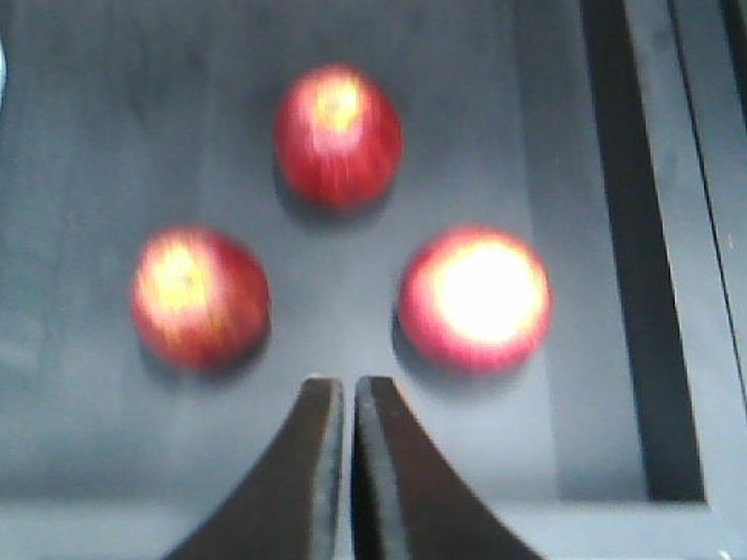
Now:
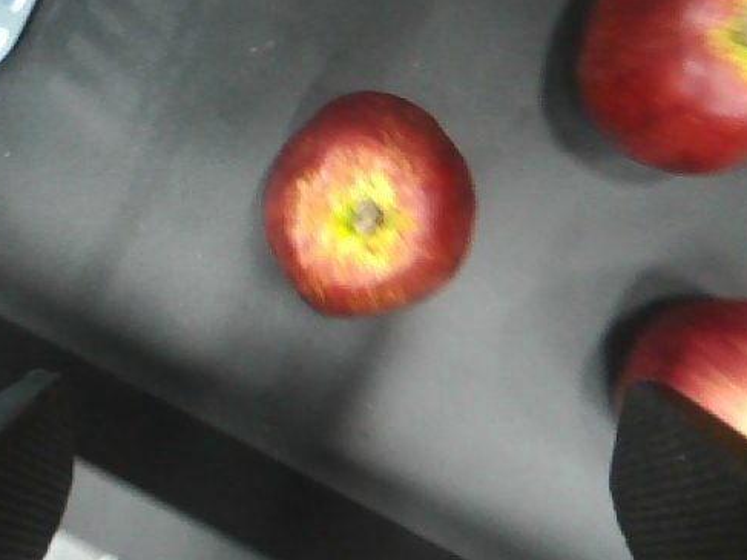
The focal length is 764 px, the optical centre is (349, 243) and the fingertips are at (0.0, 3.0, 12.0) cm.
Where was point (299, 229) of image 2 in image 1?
[148, 307]
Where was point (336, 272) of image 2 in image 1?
[178, 318]
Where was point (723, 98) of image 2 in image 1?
[335, 144]
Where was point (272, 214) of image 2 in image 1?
[132, 313]
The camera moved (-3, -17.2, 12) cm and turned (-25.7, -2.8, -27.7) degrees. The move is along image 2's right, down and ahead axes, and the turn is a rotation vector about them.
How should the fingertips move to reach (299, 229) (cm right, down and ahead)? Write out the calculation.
In image 1: (148, 307)
Lens distortion: small
Corrected for the turn = (148, 307) rotated by (25.7, 2.8, 27.7) degrees = (250, -138)
Shift in y = -138 - 229 = -367 px
Pixels from centre = -138 - 243 = -381 px
Depth = (focal length * move down - pixels from centre * move ahead) / shift = (764 * (-17.2) - (-381) * 12) / (-367) = (-13140.8 - (-4572)) / (-367) = -8568.8 / (-367) = 23.3 cm
Right of the camera = (x - centre x) * depth / focal length = (299 - 349) * 23.3 / 764 = -1.5 cm
Down from the camera = (y - centre y) * depth / focal length = (229 - 243) * 23.3 / 764 = -0.4 cm
From the fingertips = (right, down, depth) - fingertips = (-1.5, -0.4, 23.3) - (0.0, 3.0, 12.0) = (-1.5, -3.4, 11.3) cm
Between the fingers? no
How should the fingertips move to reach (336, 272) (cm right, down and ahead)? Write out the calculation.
In image 1: (178, 318)
Lens distortion: small
Corrected for the turn = (178, 318) rotated by (25.7, 2.8, 27.7) degrees = (274, -110)
Shift in y = -110 - 272 = -382 px
Pixels from centre = -110 - 243 = -353 px
Depth = (focal length * move down - pixels from centre * move ahead) / shift = (764 * (-17.2) - (-353) * 12) / (-382) = (-13140.8 - (-4236)) / (-382) = -8904.8 / (-382) = 23.3 cm
Right of the camera = (x - centre x) * depth / focal length = (336 - 349) * 23.3 / 764 = -0.4 cm
Down from the camera = (y - centre y) * depth / focal length = (272 - 243) * 23.3 / 764 = 0.9 cm
From the fingertips = (right, down, depth) - fingertips = (-0.4, 0.9, 23.3) - (0.0, 3.0, 12.0) = (-0.4, -2.1, 11.3) cm
Between the fingers? no
